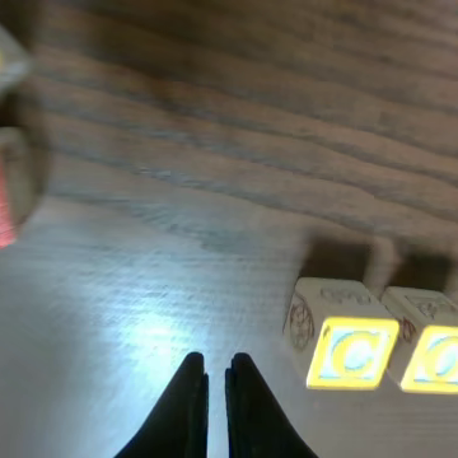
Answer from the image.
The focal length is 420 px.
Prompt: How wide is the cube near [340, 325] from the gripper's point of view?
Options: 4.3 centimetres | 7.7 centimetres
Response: 4.3 centimetres

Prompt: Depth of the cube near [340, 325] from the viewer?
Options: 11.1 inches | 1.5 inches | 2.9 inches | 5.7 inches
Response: 5.7 inches

